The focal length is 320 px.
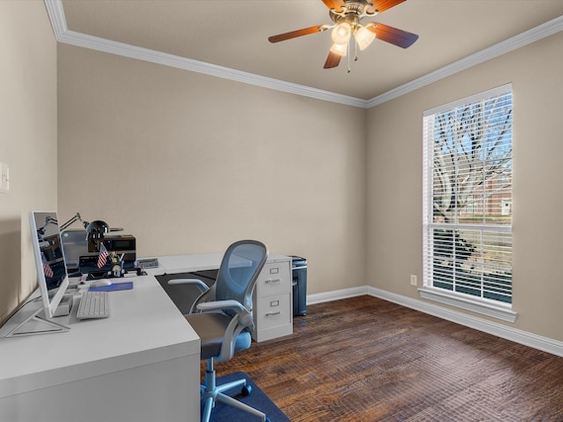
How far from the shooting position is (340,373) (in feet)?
7.87

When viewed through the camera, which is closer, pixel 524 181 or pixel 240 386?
pixel 240 386

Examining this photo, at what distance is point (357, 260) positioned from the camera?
448 centimetres

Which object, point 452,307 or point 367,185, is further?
point 367,185

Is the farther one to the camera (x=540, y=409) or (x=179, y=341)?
(x=540, y=409)

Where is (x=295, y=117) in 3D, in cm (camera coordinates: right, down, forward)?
(17, -116, 396)

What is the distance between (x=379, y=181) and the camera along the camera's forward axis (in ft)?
14.3

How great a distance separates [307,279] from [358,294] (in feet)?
3.10

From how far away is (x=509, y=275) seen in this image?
9.98ft

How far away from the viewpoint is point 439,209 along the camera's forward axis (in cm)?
369

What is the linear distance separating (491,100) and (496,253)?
1498 millimetres

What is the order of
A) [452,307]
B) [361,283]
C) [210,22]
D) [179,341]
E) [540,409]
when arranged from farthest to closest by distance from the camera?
[361,283] > [452,307] > [210,22] > [540,409] > [179,341]

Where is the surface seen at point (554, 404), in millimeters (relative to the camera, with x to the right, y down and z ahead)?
(1706, 1213, 2034)

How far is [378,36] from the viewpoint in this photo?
2198 millimetres

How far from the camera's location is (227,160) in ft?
11.5

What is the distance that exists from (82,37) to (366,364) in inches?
144

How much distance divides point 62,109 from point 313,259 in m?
3.07

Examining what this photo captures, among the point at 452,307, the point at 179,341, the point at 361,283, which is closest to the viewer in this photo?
the point at 179,341

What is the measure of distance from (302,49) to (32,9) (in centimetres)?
207

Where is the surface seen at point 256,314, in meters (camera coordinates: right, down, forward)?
(-0.23, 0.95, 2.92)

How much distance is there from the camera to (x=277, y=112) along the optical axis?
3824mm

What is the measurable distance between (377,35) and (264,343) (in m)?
2.63

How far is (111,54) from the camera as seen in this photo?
2923 millimetres
